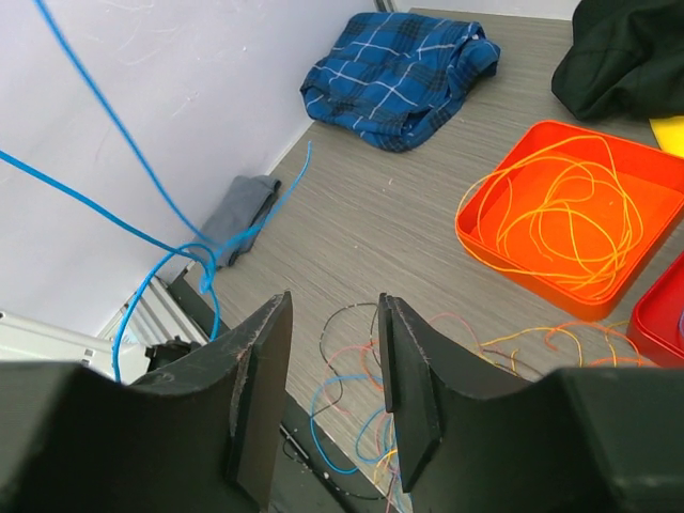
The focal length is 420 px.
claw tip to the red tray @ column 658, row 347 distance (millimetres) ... 356
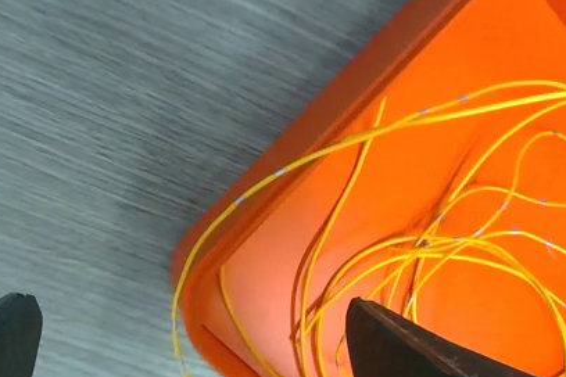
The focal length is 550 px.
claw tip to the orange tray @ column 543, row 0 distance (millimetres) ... 186
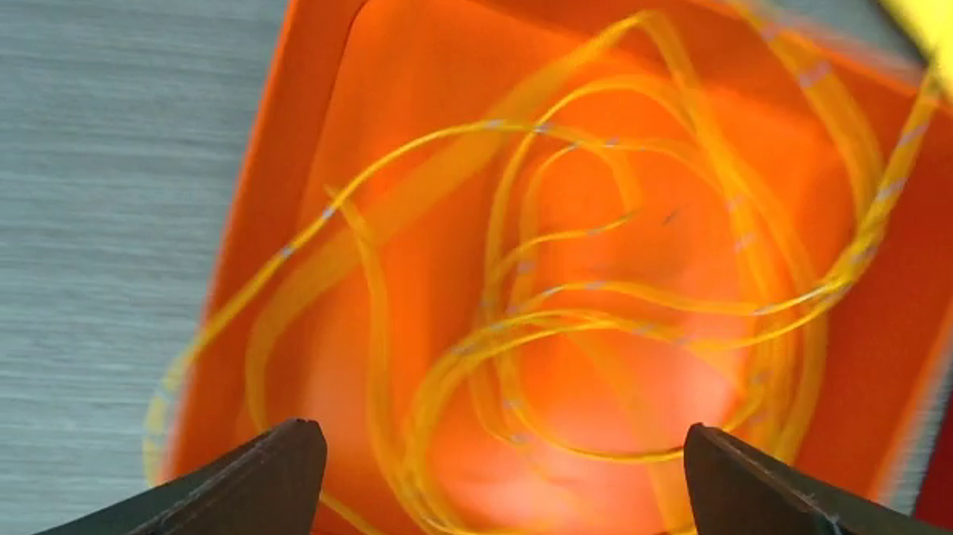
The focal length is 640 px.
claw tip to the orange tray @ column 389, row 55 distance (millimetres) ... 128
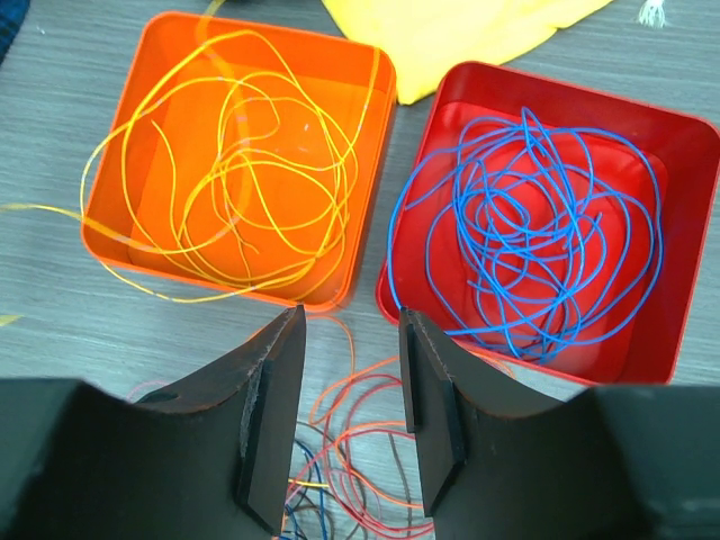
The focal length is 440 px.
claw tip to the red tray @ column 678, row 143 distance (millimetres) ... 289
